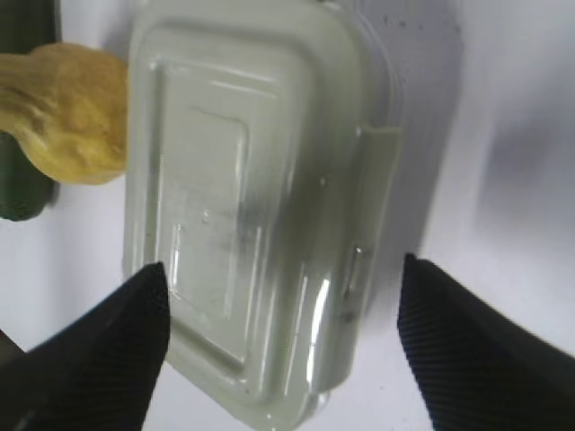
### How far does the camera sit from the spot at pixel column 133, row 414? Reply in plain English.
In camera coordinates, the spot at pixel column 133, row 414 has a depth of 9.6 centimeters.

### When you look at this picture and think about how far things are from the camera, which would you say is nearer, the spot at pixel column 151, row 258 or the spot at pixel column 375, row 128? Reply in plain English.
Measured from the camera, the closer of the spot at pixel column 151, row 258 and the spot at pixel column 375, row 128 is the spot at pixel column 375, row 128.

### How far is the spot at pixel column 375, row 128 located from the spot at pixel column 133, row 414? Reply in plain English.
The vector from the spot at pixel column 375, row 128 to the spot at pixel column 133, row 414 has a length of 8.8 centimeters.

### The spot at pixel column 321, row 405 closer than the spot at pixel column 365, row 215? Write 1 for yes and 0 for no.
0

